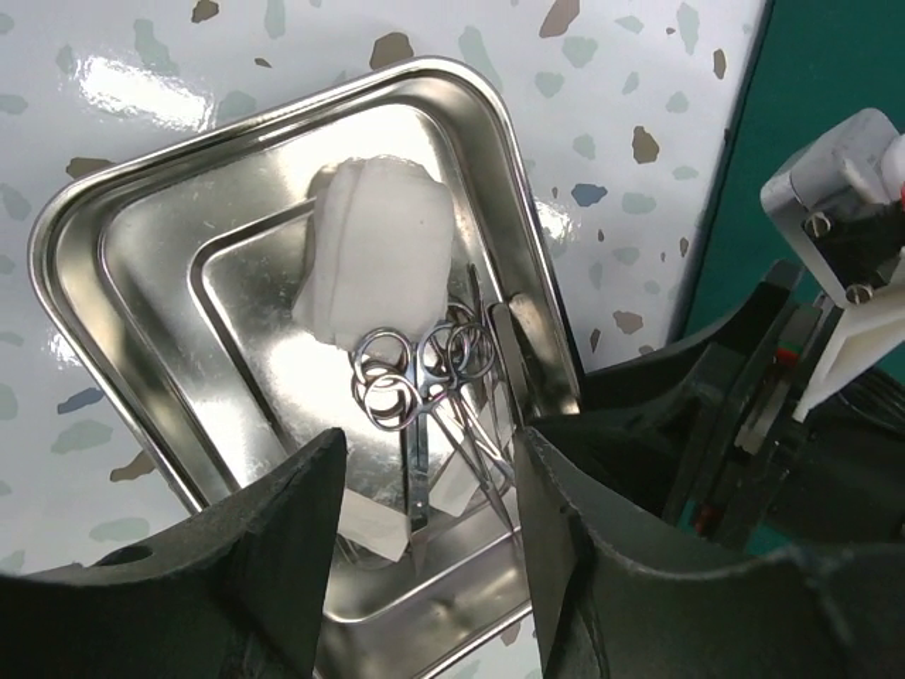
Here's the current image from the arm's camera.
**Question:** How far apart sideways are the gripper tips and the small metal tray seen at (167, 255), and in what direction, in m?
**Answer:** Left 0.100 metres.

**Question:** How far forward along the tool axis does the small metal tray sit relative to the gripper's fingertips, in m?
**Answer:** 0.080 metres.

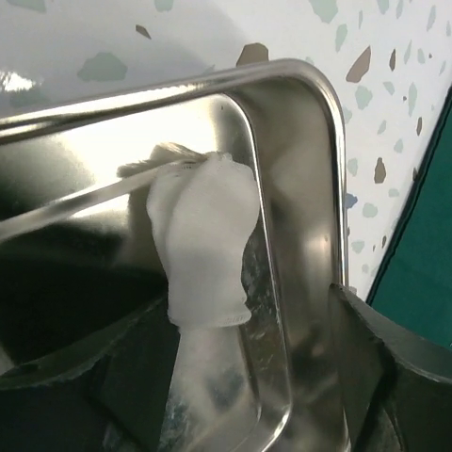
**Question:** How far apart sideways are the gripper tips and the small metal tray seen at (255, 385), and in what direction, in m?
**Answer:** Left 0.005 metres.

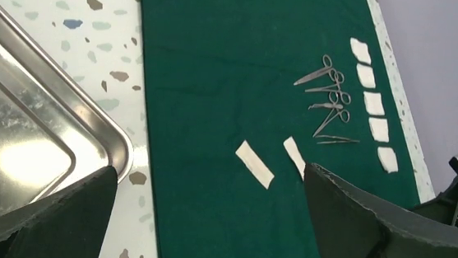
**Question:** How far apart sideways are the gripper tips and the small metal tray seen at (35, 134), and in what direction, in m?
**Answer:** Left 0.166 metres.

